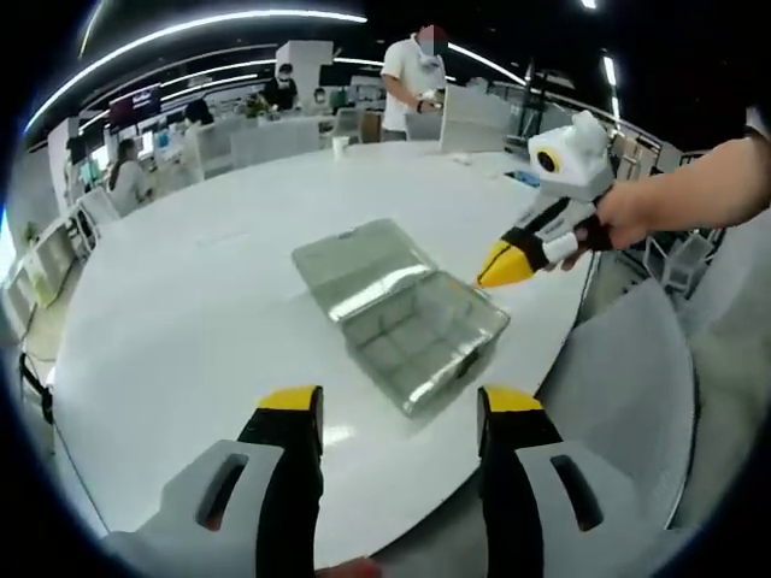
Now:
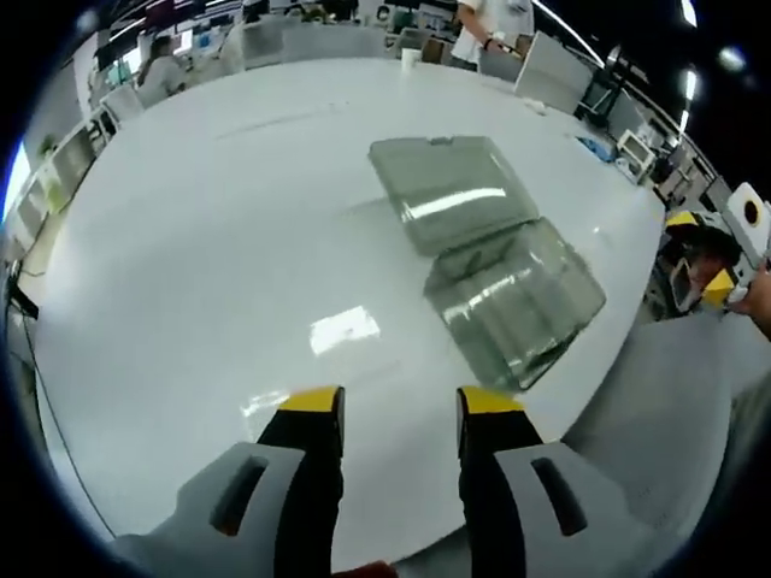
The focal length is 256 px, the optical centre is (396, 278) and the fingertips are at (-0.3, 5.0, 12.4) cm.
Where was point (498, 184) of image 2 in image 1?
[398, 256]
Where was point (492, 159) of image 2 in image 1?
[393, 236]
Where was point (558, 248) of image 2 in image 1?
[460, 291]
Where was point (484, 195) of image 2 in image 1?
[386, 268]
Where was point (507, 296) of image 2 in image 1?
[418, 342]
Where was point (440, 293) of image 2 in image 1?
[359, 352]
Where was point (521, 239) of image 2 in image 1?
[421, 294]
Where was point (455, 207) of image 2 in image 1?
[362, 285]
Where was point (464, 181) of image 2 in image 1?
[368, 262]
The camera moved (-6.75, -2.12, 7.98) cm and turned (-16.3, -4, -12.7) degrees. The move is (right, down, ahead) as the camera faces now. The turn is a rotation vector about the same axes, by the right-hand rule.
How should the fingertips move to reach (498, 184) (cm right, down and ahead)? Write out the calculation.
Match in image 1: (398, 256)
Lens distortion: too large to triangulate
Depth by eye ≈ 25.7 cm
Right of the camera ≈ 11.4 cm
Down from the camera ≈ -10.5 cm
Offset = (right, down, depth) - fingertips = (11.4, -10.5, 25.7) - (-0.3, 5.0, 12.4) = (11.7, -15.5, 13.3) cm
Is that point where the fingertips would close? no
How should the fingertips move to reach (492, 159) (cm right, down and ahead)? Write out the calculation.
Match in image 1: (393, 236)
Lens distortion: too large to triangulate
Depth by eye ≈ 26.6 cm
Right of the camera ≈ 11.4 cm
Down from the camera ≈ -14.2 cm
Offset = (right, down, depth) - fingertips = (11.4, -14.2, 26.6) - (-0.3, 5.0, 12.4) = (11.7, -19.2, 14.2) cm
Is that point where the fingertips would close? no
